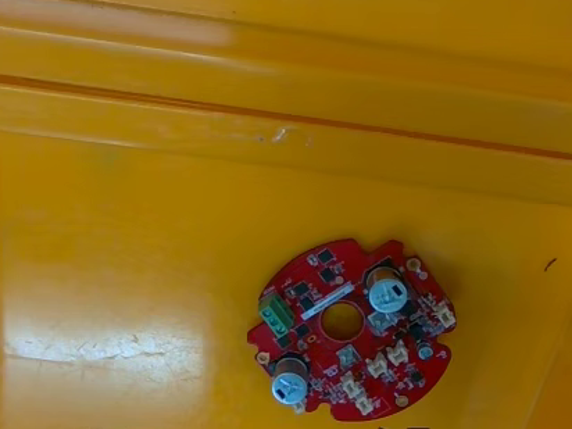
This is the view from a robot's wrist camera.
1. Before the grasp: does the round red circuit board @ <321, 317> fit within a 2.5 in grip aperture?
no
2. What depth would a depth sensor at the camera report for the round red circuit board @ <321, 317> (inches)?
about 10.1 in
